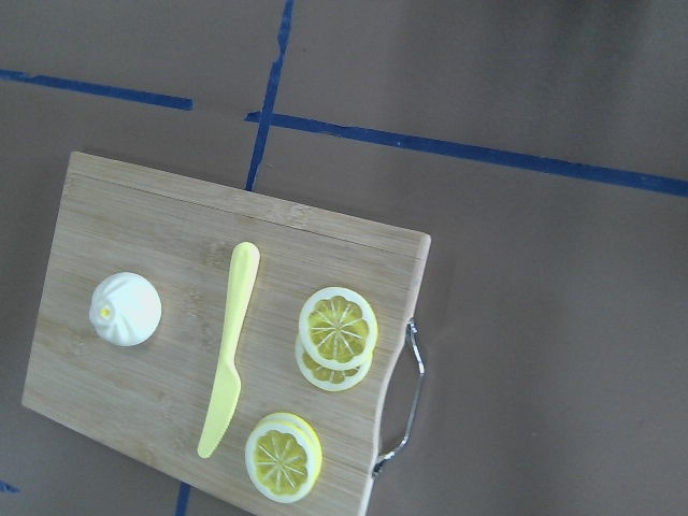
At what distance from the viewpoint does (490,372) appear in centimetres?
34.5

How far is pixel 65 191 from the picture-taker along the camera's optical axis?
0.446 meters

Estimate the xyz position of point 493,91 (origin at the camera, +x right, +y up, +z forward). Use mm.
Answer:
(104, 115, 347)

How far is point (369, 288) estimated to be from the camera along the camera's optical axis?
0.355m

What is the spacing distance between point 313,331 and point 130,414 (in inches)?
7.28

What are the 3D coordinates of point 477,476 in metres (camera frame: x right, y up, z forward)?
(0.092, -0.154, 0.347)

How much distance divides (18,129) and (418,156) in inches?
15.66

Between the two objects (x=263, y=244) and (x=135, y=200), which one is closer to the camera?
(x=263, y=244)

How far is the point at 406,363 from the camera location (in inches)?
14.12

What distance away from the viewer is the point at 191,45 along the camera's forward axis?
0.425 m

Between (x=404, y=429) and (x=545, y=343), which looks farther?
(x=404, y=429)

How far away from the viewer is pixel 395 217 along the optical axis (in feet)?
1.205

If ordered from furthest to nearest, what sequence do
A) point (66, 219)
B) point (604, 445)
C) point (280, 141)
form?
point (66, 219) → point (280, 141) → point (604, 445)

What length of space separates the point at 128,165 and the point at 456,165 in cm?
27.4

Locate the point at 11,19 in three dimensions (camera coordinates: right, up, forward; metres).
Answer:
(-0.333, 0.236, 0.492)

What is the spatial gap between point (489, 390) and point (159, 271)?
274mm

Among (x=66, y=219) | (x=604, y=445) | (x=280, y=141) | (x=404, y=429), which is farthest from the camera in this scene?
(x=66, y=219)

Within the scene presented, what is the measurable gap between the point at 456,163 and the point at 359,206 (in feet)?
0.253

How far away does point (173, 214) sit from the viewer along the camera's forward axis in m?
0.408

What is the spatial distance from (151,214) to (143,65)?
0.138 meters

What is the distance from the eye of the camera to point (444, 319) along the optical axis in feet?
1.165

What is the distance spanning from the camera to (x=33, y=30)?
0.482m
